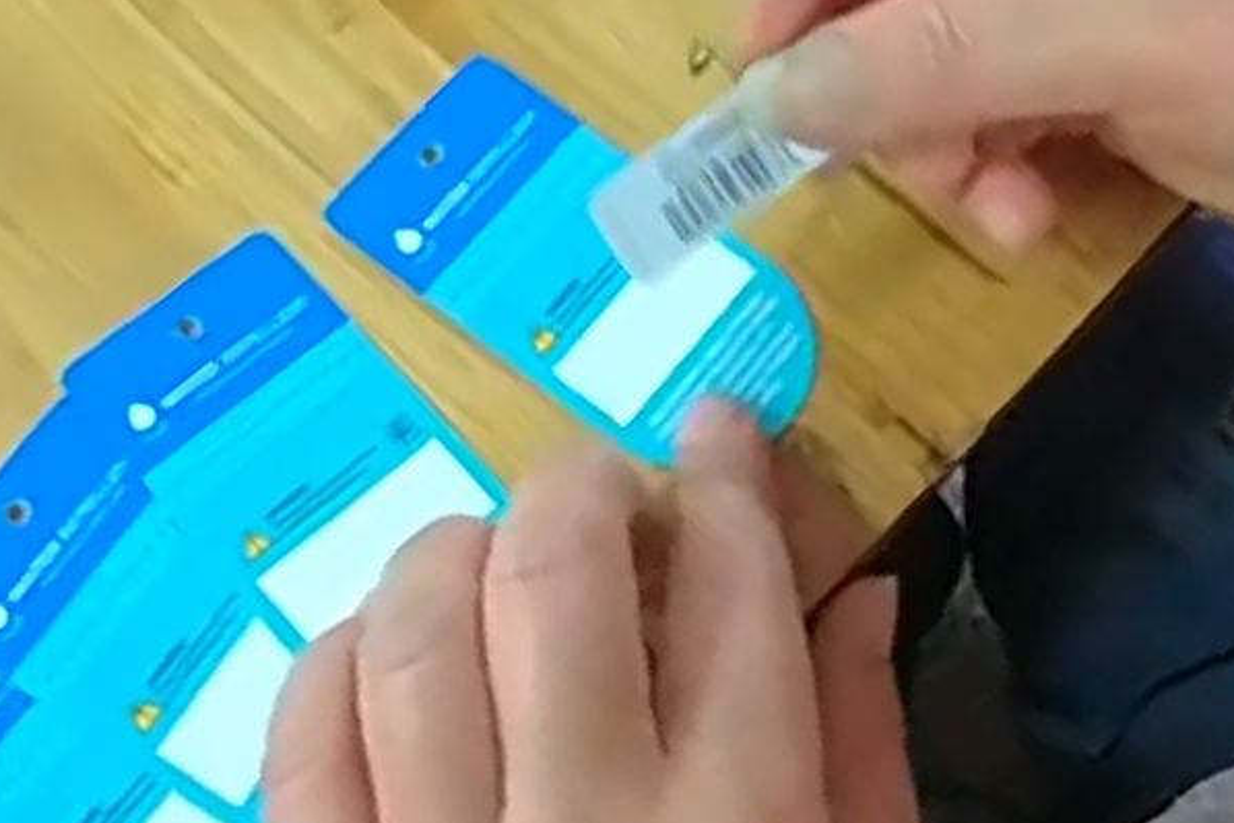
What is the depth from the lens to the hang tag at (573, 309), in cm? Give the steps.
Edge pixels: (395, 134), (792, 425)
Real span across the line of sight ≈ 9.3 cm
Span in pixels = √((792 − 395)² + (425 − 134)²) = 492 px
Focal length ≈ 1570 px
Distance = focal length × real span / span in pixels = 1570 × 9.3 / 492 = 29.7 cm
